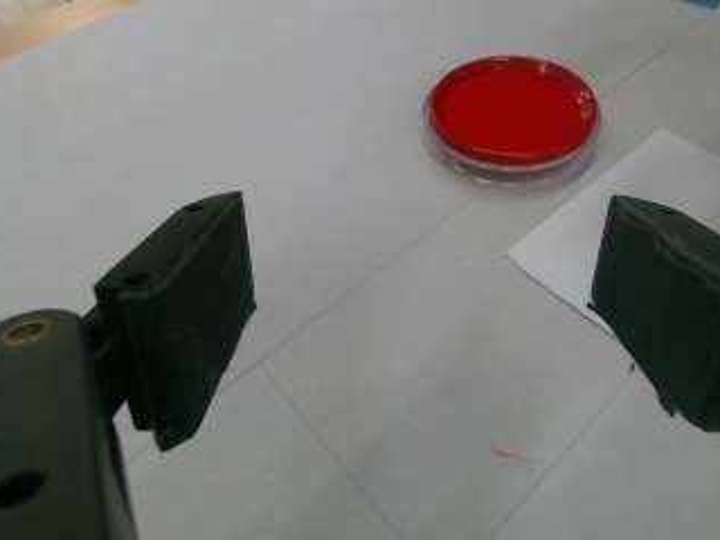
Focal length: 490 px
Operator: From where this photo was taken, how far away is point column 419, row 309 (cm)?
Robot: Around 18.0cm.
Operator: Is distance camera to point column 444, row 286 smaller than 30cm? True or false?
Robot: true
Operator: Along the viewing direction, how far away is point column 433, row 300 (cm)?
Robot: 18.2cm.
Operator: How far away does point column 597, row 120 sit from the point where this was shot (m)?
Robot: 0.208m from the camera.
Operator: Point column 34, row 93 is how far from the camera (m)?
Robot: Point column 34, row 93 sits about 0.297m away.
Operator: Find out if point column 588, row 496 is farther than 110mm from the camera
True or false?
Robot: true
